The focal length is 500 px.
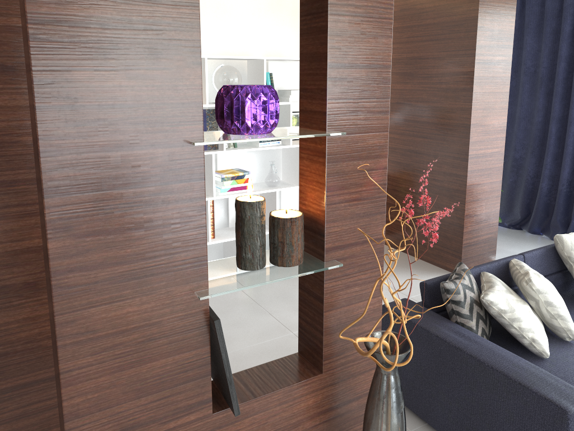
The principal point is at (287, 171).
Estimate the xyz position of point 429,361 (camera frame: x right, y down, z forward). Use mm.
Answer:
(668, 888, 2318)

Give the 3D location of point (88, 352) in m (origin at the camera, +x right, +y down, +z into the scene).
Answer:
(-0.35, 0.32, 0.86)

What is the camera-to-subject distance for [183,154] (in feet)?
2.94

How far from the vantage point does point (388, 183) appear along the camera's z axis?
16.0ft

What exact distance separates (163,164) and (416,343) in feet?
6.29

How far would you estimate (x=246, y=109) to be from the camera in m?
0.96

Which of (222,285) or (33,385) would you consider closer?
(222,285)

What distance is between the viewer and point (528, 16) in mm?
5143

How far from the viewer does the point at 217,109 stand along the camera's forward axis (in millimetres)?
1010

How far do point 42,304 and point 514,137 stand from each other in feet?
16.3

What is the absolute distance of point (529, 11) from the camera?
513 cm

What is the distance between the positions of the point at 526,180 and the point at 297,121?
2.69 m

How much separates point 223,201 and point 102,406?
3.36 m

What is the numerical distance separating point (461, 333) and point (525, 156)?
370cm

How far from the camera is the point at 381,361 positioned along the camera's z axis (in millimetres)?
4064

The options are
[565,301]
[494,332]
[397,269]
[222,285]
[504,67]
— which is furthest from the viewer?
[397,269]

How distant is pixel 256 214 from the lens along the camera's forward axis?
103cm

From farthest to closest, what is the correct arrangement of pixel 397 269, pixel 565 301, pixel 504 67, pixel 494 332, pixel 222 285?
pixel 397 269, pixel 504 67, pixel 565 301, pixel 494 332, pixel 222 285

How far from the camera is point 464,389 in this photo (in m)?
2.15

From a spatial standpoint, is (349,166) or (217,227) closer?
(349,166)

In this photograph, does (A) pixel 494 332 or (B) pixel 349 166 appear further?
(A) pixel 494 332

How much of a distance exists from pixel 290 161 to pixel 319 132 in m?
3.31

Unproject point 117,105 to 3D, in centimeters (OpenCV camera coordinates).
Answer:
(-28, -11, 82)
